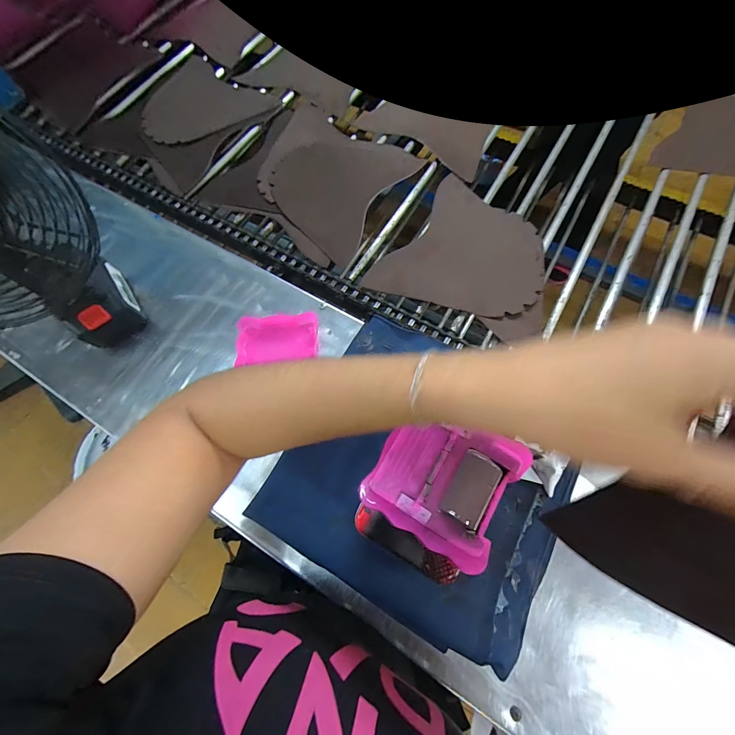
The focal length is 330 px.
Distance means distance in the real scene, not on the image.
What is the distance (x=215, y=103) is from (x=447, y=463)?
0.792 metres

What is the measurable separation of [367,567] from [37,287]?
0.474 metres

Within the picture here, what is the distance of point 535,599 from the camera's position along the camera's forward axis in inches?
13.40

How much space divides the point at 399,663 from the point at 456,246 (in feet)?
1.716

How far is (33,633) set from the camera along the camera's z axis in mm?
124

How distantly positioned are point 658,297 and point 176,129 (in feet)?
2.825

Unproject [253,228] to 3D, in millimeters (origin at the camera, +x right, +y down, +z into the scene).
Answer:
(-187, -229, 541)

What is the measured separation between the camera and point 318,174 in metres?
0.573

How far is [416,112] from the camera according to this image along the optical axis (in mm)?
630

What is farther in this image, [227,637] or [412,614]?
[412,614]

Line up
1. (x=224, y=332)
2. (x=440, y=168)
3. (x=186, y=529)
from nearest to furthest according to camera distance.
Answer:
1. (x=186, y=529)
2. (x=224, y=332)
3. (x=440, y=168)

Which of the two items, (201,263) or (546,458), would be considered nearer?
(546,458)

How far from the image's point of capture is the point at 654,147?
0.676 metres

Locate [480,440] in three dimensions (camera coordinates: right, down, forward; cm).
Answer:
(9.2, 5.9, 26.9)

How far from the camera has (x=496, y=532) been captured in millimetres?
361

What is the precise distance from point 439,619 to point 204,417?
1.003ft

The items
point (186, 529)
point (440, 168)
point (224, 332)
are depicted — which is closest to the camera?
point (186, 529)

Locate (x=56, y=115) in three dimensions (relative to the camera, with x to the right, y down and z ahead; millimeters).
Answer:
(-617, -501, 653)

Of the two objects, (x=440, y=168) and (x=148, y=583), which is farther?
(x=440, y=168)

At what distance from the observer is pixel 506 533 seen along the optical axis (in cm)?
35.9

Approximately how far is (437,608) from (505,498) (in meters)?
0.133

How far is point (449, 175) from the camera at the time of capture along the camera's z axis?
0.551 metres

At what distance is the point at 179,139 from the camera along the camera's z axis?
2.002 ft
